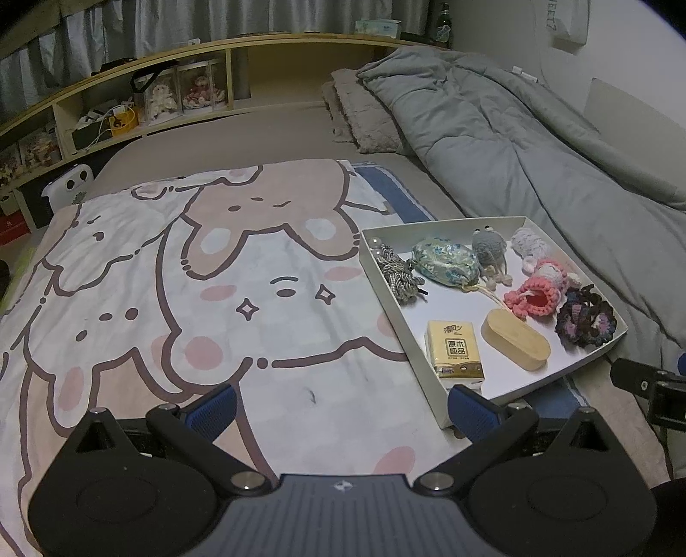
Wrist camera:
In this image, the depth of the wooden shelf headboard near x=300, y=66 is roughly 106.5 cm.
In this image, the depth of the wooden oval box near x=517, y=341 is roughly 33.1 cm.
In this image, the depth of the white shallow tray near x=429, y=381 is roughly 29.7 cm.
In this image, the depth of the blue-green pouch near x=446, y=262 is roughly 40.9 cm.
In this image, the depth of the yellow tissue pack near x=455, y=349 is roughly 31.9 cm.
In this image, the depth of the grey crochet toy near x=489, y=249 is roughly 42.7 cm.
